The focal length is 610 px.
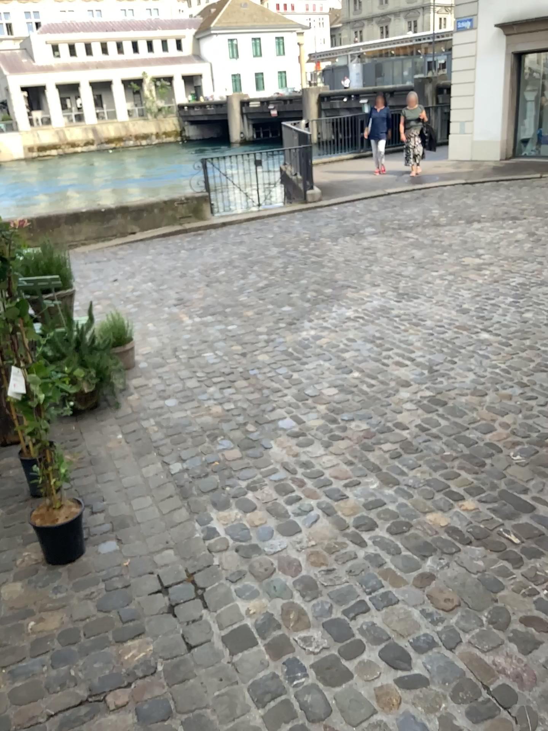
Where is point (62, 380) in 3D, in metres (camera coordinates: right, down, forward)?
(-0.82, 0.09, 2.39)

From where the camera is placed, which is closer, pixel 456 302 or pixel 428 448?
pixel 428 448

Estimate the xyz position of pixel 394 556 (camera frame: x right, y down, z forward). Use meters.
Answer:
(0.44, 0.72, 2.22)

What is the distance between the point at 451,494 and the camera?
8.38ft

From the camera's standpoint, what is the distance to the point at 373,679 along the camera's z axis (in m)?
1.73

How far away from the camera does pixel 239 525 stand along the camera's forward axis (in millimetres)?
2490

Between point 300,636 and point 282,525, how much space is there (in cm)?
58

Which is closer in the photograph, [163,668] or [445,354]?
[163,668]

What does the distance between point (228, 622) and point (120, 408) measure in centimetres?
205

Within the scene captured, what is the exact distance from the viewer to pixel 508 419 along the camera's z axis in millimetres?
3104

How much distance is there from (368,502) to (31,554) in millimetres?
1381

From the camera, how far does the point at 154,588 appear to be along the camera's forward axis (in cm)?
220

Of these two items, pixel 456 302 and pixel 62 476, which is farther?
pixel 456 302

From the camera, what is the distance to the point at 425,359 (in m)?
3.96

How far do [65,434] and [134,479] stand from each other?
0.70 m

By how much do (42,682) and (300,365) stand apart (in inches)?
103

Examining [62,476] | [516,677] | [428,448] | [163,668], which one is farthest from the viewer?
[428,448]

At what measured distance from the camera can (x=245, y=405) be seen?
3592mm

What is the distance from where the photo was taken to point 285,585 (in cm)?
213

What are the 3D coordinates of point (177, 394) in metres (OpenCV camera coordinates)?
(-0.61, 0.23, 3.87)

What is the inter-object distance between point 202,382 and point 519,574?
238cm

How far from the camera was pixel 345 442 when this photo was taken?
10.0ft

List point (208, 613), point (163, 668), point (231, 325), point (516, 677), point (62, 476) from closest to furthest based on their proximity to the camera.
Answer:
point (516, 677) < point (163, 668) < point (208, 613) < point (62, 476) < point (231, 325)
